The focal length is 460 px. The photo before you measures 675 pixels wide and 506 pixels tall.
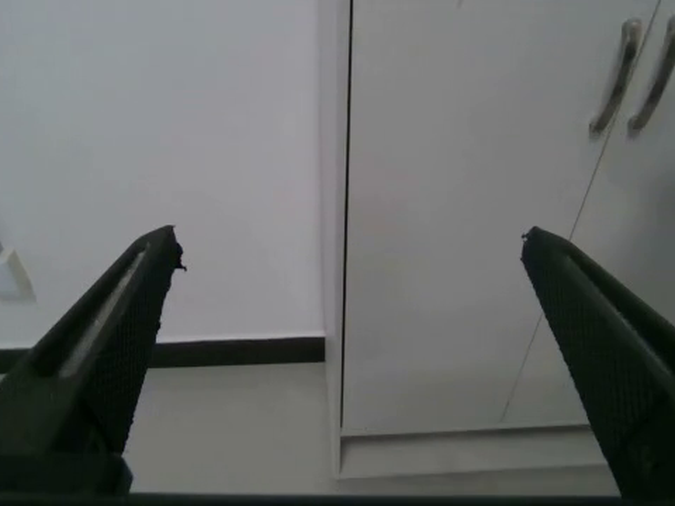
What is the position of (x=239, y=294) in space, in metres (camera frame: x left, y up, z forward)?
(0.147, -0.062, 0.677)

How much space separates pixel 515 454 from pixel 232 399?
1.402ft

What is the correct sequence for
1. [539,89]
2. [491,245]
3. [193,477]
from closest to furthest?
1. [539,89]
2. [491,245]
3. [193,477]

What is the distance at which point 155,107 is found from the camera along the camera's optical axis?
1.713 ft

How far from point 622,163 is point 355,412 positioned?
1.205 ft

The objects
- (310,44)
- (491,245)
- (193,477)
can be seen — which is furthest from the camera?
(193,477)

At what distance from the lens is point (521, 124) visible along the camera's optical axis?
0.344 m

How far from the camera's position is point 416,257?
0.406 meters

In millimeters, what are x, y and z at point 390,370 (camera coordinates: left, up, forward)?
(-55, -126, 494)

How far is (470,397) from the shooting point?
0.542 m

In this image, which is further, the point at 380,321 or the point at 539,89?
the point at 380,321

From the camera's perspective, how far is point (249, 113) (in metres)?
0.537

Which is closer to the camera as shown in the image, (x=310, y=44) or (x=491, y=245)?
(x=491, y=245)

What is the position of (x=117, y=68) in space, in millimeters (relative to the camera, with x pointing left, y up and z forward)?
(245, 206, 497)

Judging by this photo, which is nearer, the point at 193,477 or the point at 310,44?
the point at 310,44

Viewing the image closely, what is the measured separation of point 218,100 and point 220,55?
49 mm

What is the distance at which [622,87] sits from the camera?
1.095 ft

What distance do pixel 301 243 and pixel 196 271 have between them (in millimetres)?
157

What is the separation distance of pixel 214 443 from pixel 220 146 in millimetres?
420

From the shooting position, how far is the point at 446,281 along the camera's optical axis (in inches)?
16.76

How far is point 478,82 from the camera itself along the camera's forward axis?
12.68 inches

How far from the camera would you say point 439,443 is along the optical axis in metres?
0.655

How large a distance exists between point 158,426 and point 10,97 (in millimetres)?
478
